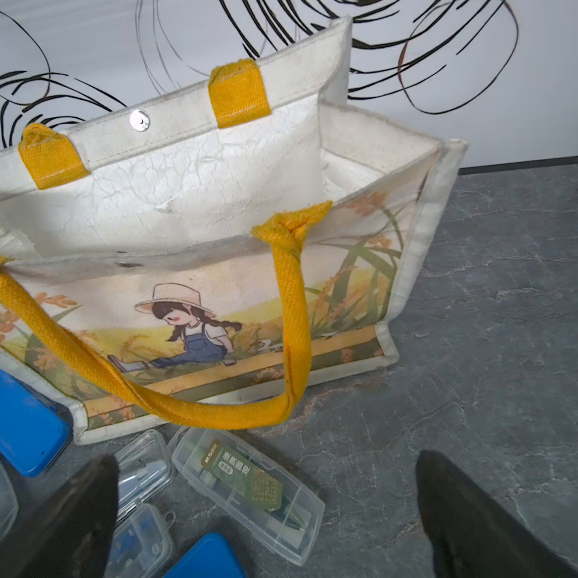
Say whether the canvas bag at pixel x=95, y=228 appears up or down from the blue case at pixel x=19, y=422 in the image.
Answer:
up
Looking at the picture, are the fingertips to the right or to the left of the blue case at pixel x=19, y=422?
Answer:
right
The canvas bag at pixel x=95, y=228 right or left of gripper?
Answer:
left
